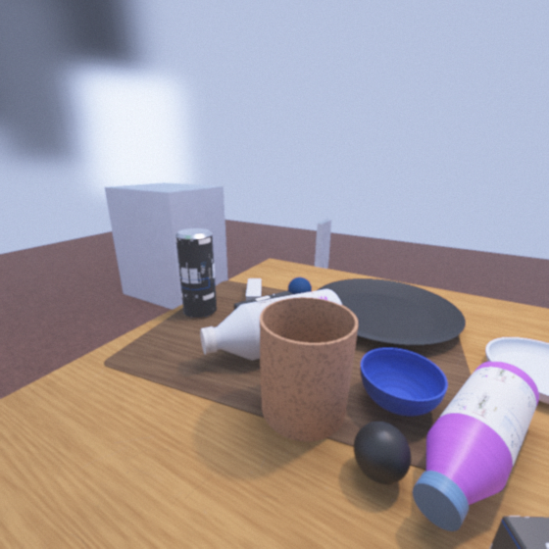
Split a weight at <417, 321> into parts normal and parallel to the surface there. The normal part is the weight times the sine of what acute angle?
90°

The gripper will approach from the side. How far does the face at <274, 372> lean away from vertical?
1°

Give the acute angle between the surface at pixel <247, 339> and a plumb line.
13°

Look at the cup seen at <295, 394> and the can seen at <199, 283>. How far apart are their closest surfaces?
180 mm

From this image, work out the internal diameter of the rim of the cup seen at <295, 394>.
83 mm

